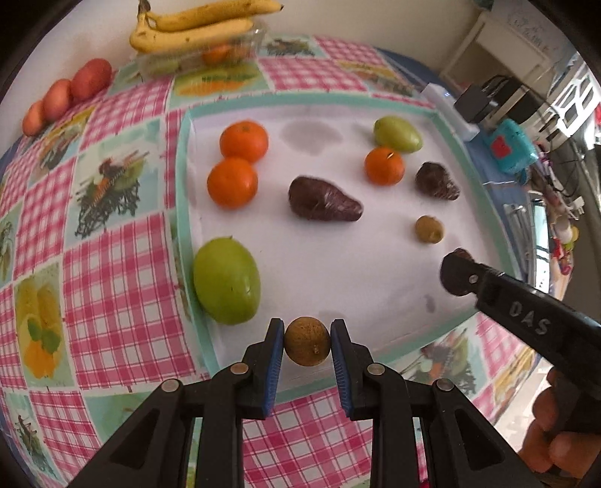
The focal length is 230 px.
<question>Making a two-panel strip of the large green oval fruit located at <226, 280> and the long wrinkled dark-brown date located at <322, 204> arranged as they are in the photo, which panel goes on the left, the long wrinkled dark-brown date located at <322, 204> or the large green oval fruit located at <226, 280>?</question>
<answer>The large green oval fruit.</answer>
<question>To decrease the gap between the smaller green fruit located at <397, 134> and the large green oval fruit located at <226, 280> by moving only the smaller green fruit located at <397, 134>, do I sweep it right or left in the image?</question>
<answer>Left.</answer>
